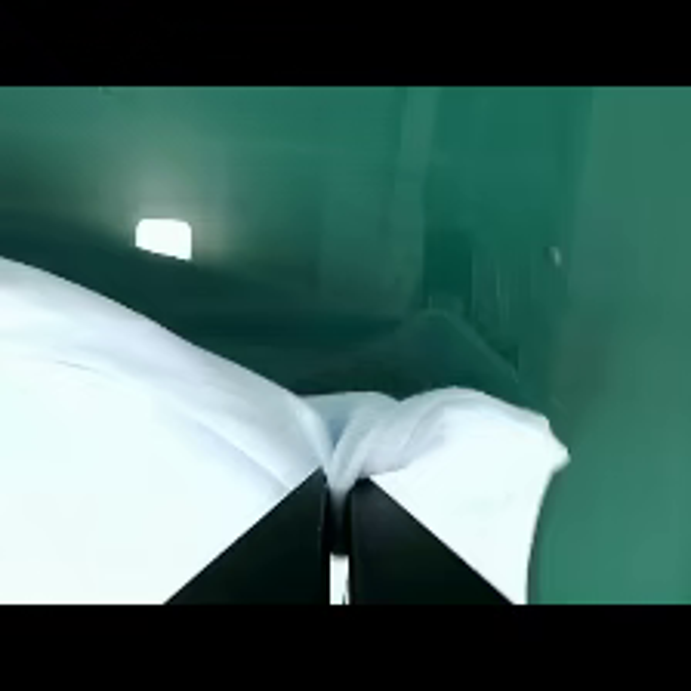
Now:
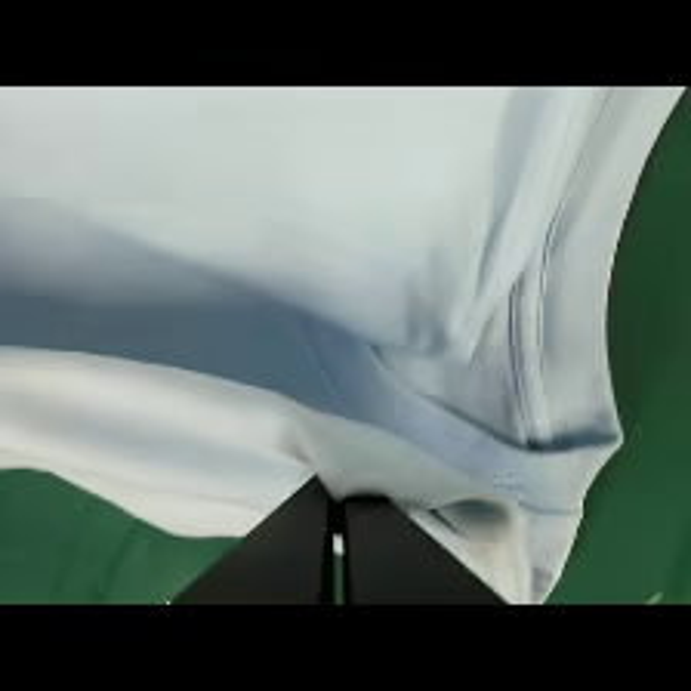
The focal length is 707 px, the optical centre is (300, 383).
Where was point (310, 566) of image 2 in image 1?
on the gripper
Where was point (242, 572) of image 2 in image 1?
on the gripper
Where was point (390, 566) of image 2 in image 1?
on the gripper
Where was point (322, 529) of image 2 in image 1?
on the gripper
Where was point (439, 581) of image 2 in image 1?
on the gripper
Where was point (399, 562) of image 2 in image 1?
on the gripper
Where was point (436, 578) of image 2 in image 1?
on the gripper
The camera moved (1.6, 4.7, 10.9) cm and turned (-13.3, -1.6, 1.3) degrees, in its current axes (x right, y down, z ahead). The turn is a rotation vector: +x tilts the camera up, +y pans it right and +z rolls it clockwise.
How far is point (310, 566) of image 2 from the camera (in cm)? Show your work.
Same point in image 1: it moves with the camera, so can't triangulate
Estimated depth ≈ 11.6 cm
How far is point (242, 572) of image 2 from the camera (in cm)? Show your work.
Same point in image 1: it moves with the camera, so can't triangulate
Estimated depth ≈ 11.3 cm
